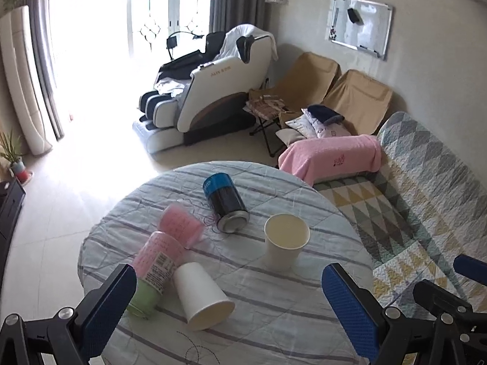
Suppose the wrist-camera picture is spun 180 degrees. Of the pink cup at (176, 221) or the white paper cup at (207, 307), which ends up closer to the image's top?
the white paper cup
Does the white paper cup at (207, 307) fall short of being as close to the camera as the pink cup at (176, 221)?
no
